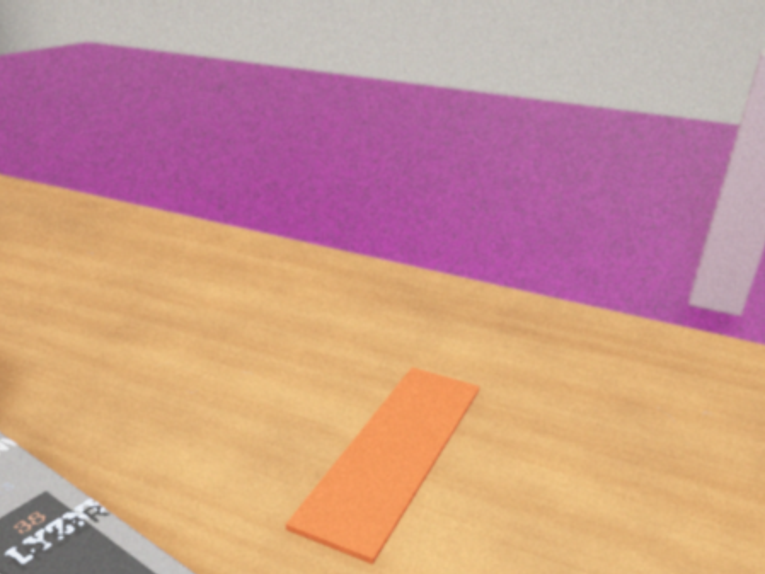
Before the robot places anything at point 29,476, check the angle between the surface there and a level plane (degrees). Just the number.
0
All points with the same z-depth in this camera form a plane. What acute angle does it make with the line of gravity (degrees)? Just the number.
27
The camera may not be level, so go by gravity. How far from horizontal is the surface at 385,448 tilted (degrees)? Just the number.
0
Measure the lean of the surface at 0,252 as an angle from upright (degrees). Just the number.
90
